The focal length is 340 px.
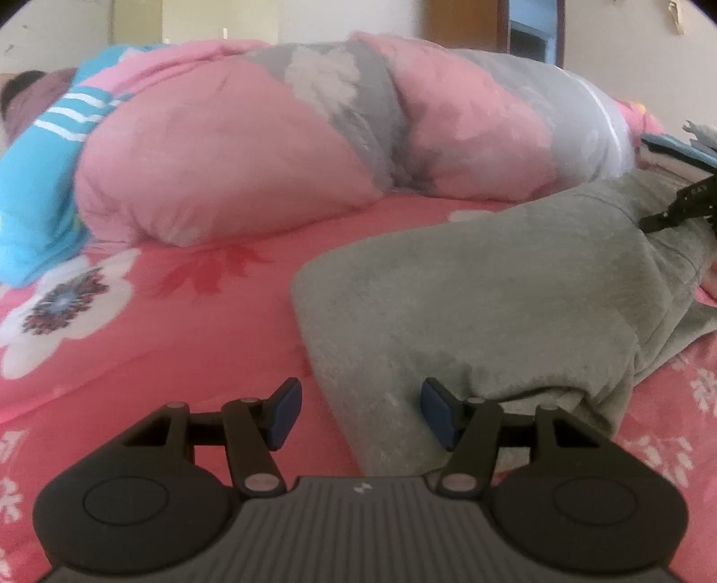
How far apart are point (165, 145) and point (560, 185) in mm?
562

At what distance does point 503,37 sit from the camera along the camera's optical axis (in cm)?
174.5

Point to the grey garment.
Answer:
[484,305]

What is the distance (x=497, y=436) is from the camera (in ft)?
0.252

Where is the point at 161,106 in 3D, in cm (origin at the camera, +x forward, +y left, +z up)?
(28.8, 23.4, 23.6)

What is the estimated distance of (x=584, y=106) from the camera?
0.358 metres

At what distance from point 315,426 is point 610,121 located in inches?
23.62

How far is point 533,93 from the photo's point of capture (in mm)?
357

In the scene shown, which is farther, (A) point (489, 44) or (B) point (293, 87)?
(A) point (489, 44)

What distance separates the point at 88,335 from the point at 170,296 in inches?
3.88

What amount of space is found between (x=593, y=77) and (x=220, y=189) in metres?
2.031

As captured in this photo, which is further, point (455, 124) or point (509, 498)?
point (455, 124)

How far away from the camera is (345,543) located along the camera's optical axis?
4.3cm

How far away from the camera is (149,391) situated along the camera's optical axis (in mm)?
201

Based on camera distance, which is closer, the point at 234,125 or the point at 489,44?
the point at 234,125

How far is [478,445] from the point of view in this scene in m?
0.073

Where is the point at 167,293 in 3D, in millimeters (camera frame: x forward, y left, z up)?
(300, 197, 14)

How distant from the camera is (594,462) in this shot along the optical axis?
0.183 feet
